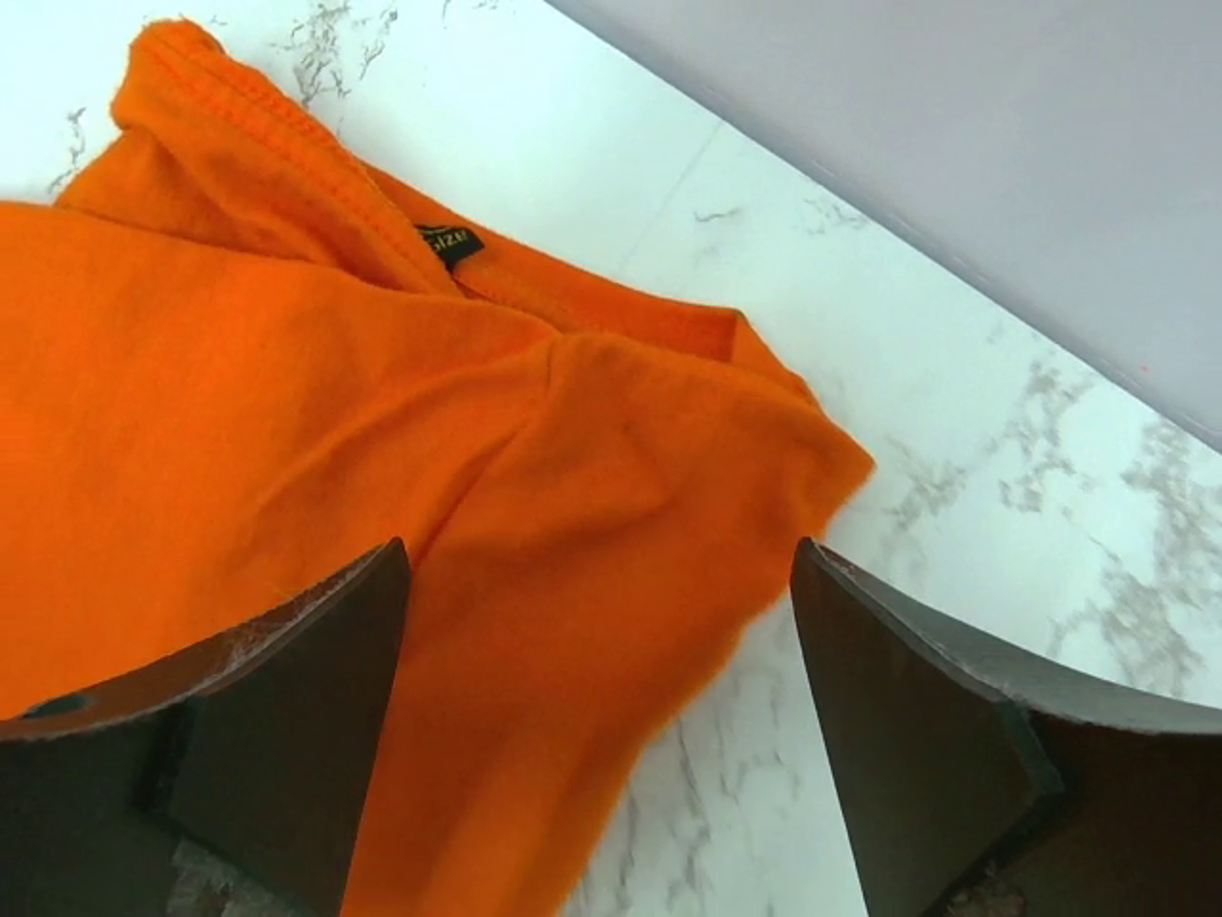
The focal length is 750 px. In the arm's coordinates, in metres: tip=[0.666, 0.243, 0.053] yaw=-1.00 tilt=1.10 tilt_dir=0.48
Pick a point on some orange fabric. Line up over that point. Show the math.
Orange fabric: pixel (256, 386)
Going straight down, the gripper lands at: (588, 569)
Offset right in the picture ≈ -0.070 m
Offset up in the picture ≈ 0.038 m
Picture right, in the arm's axes = (cos(yaw), sin(yaw)) = (cos(-1.00), sin(-1.00)) = (0.540, -0.841)
Picture up, in the arm's axes = (-sin(yaw), cos(yaw)) = (0.841, 0.540)
Move = offset right × picture right + offset up × picture up = -0.070 × (0.540, -0.841) + 0.038 × (0.841, 0.540) = (-0.006, 0.079) m
New position = tip + move = (0.666, 0.243) + (-0.006, 0.079) = (0.660, 0.322) m
Distance to move = √((-0.006)² + 0.079²) = 0.079 m
Lined up before the move (within 0.02 m)? 0.079 ≥ 0.02, so no
